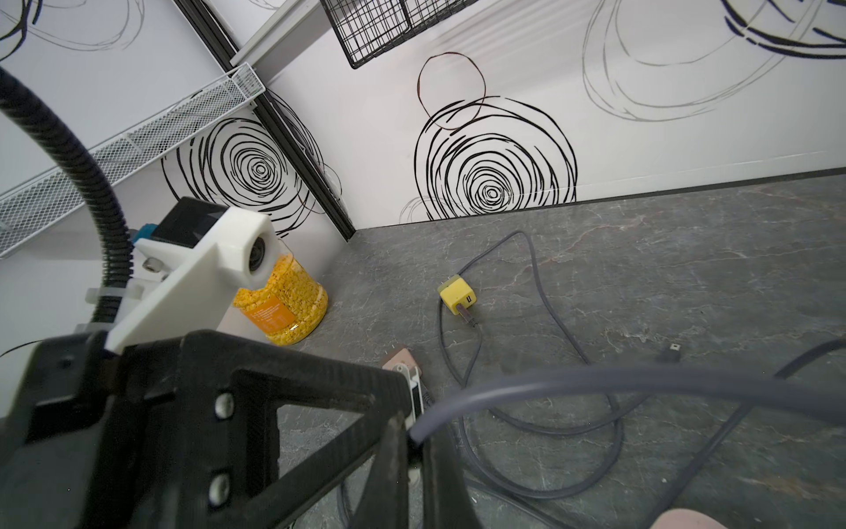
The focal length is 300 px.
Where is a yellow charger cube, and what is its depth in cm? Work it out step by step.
Position in the image: (456, 292)
Opposite edges: (447, 280), (466, 307)
Apparent size = √((466 - 447)² + (307 - 280)²) = 33 px
Physical size ≈ 4.7 cm
Distance = focal length × physical size / apparent size = 300 × 4.7 / 33 = 42.7 cm
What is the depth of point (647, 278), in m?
0.340
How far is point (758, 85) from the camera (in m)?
0.336
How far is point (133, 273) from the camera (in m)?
0.136
